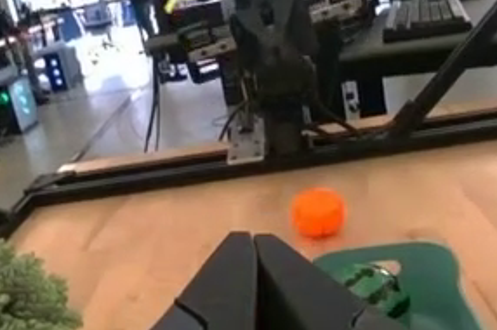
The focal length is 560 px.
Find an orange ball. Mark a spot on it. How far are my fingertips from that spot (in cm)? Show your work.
Where the fingertips would meet: at (258, 263), depth ≈ 11.0 cm
Orange ball: at (318, 204), depth ≈ 54.2 cm
Forward = object depth − fingertip depth = 54.2 − 11.0 = 43.2 cm
Right of the fingertips ≈ 9.8 cm
Down from the fingertips ≈ 1.8 cm
Distance = √(forward² + right² + down²) = √(43.2² + 9.8² + 1.8²) = 44.3 cm
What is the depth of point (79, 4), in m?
4.921
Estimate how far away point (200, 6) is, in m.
0.554
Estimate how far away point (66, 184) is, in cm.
79.4
